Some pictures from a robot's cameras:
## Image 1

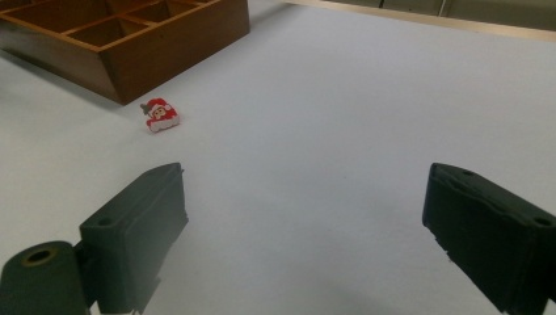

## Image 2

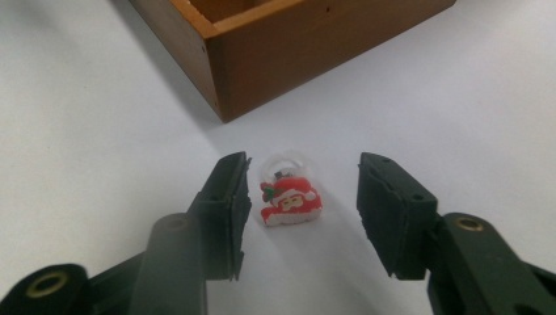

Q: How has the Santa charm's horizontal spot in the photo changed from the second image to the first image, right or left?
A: left
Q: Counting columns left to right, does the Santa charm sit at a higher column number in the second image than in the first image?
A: yes
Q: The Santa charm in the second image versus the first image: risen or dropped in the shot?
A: dropped
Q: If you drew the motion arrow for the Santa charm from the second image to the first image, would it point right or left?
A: left
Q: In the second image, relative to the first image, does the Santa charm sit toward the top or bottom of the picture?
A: bottom
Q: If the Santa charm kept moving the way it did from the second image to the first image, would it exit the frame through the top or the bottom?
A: the top
